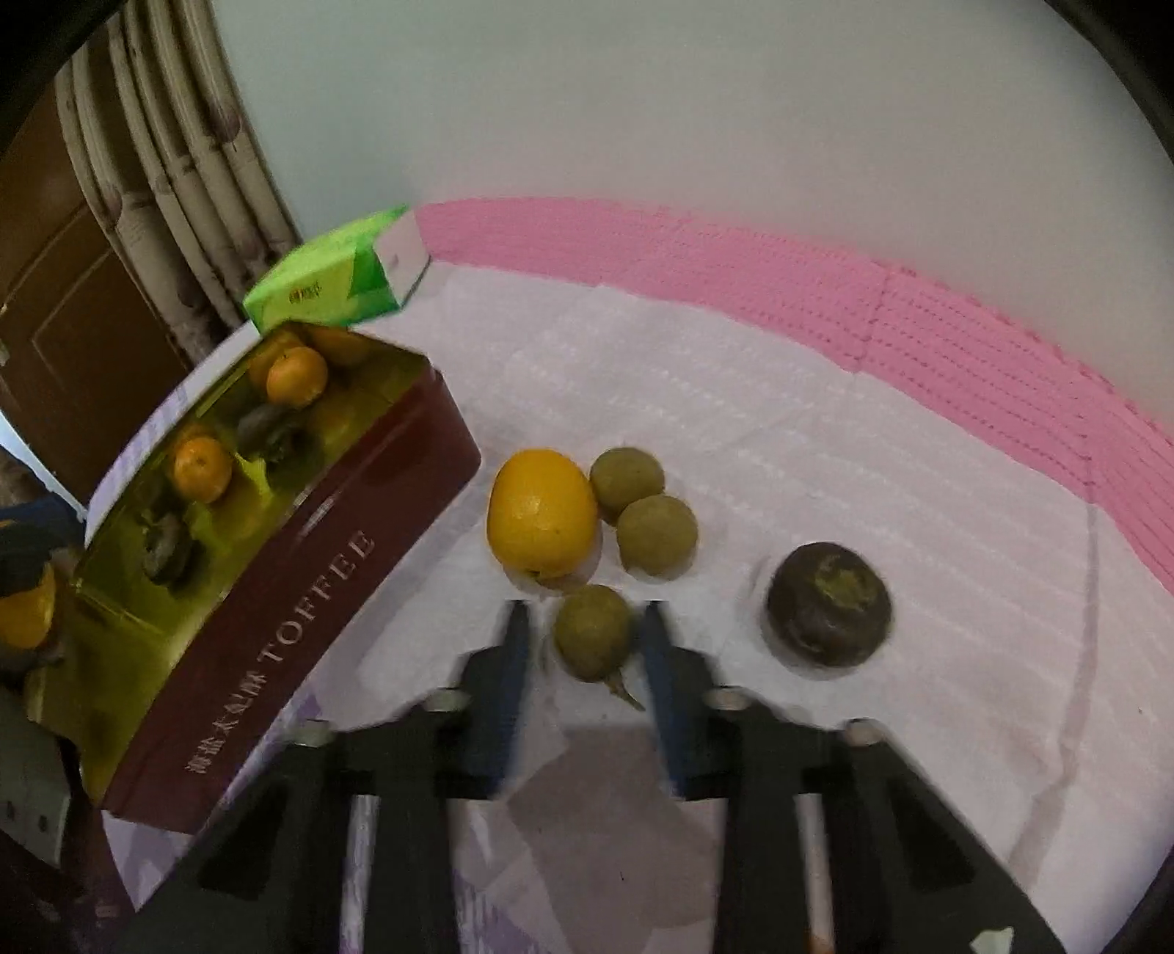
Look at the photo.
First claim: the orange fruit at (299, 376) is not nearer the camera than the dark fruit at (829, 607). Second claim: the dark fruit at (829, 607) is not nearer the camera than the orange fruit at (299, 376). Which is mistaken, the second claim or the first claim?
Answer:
the second claim
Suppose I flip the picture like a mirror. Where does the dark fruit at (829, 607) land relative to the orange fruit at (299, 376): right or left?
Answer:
left
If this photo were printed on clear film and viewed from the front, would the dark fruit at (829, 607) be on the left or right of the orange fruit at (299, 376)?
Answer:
right
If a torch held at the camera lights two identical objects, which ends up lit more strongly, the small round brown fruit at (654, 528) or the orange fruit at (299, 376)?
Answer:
the small round brown fruit
